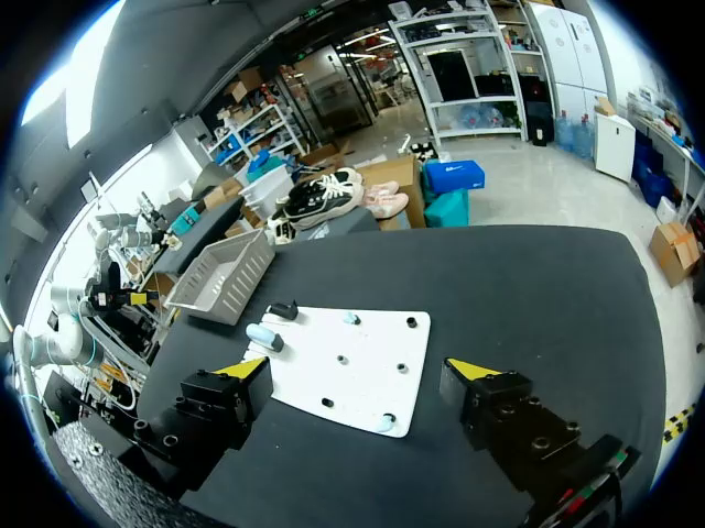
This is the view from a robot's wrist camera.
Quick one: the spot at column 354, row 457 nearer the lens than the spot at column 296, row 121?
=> Yes.
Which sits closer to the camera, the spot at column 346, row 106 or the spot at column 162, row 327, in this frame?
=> The spot at column 162, row 327.
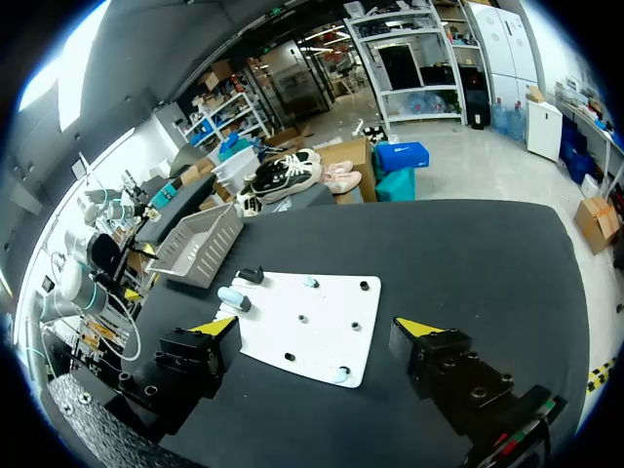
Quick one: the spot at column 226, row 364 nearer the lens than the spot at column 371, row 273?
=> Yes.
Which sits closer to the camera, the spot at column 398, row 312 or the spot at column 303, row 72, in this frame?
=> The spot at column 398, row 312.
